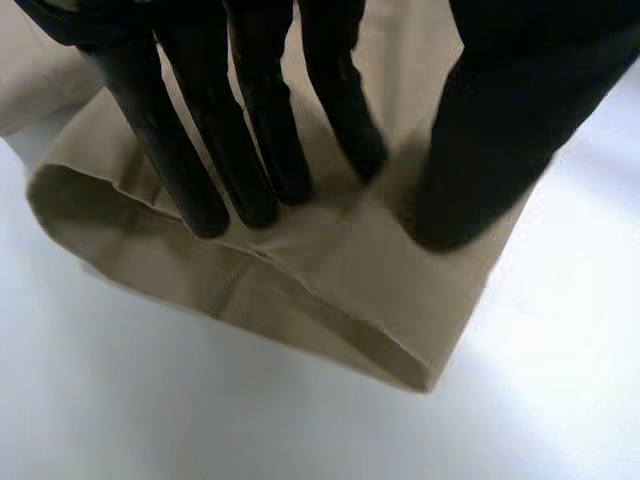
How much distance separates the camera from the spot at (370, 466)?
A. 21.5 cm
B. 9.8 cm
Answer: A.
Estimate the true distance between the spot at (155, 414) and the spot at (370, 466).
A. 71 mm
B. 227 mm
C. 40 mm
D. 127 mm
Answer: D.
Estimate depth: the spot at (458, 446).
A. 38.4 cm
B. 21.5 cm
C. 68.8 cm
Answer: B.
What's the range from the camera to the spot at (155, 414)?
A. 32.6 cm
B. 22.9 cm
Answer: B.
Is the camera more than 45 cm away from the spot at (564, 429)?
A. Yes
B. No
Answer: B.
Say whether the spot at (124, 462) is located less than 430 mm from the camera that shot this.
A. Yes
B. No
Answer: A.
